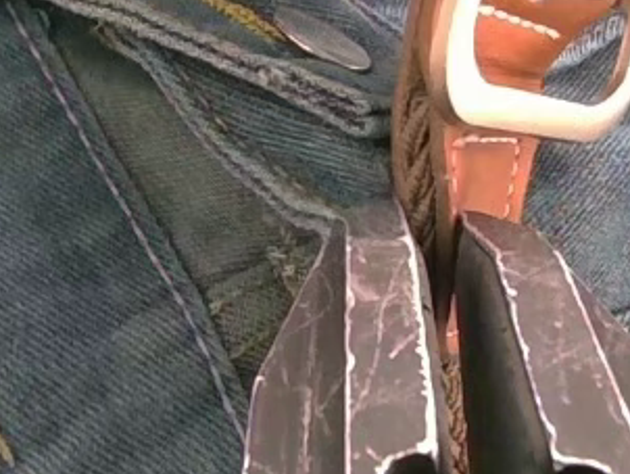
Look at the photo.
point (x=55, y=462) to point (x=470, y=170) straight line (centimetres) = 7
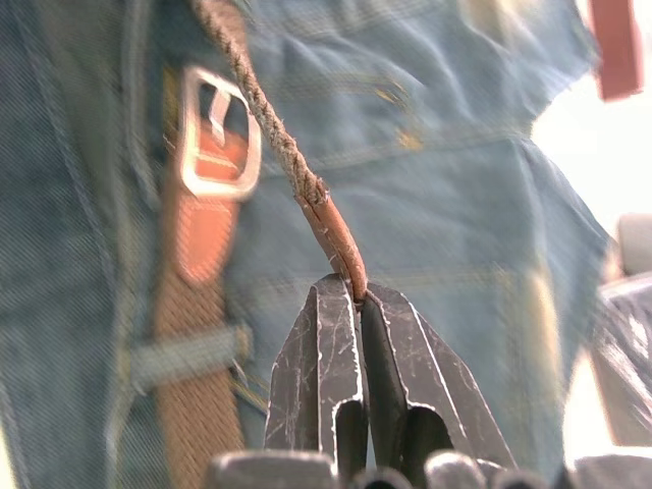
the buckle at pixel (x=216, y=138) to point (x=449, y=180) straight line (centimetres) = 16
